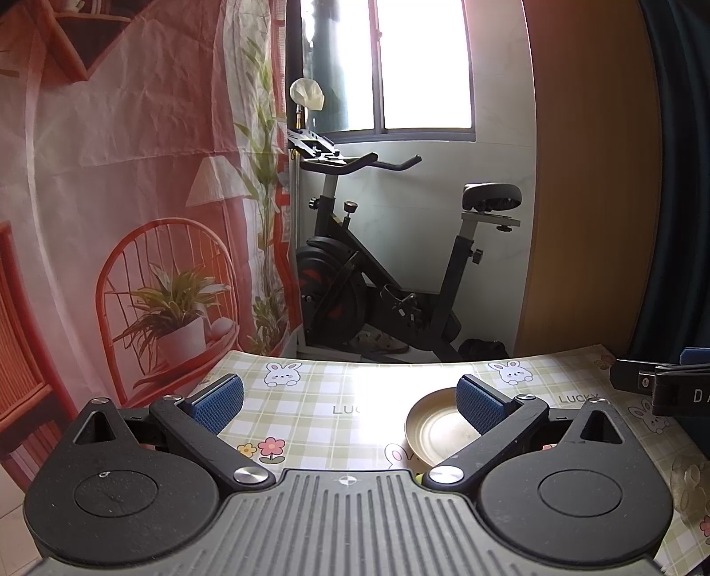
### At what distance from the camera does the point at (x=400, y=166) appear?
51.0 in

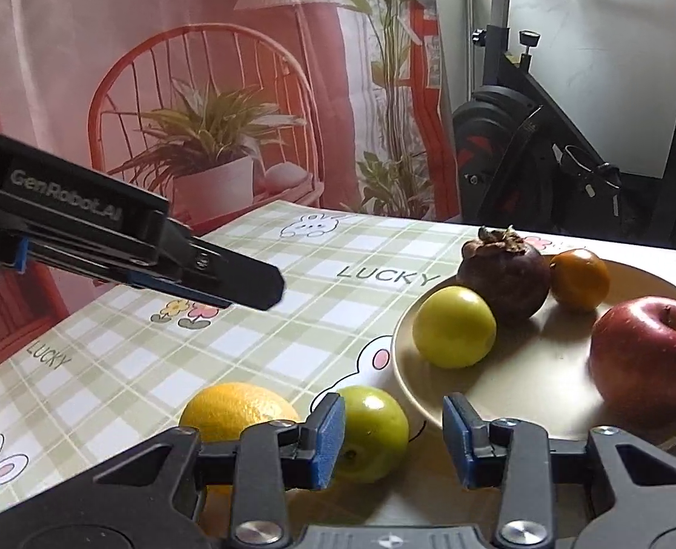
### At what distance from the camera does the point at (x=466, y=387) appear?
9.4 in

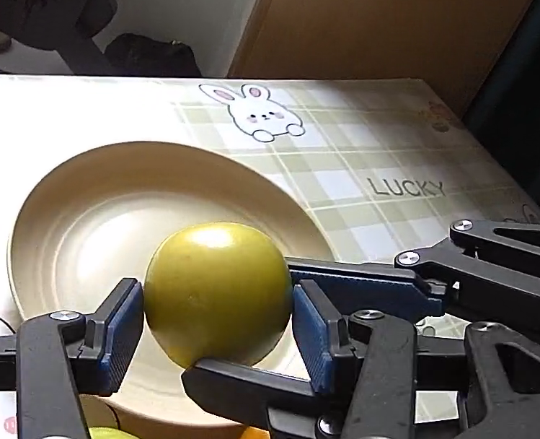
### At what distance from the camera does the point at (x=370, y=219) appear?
16.7 in

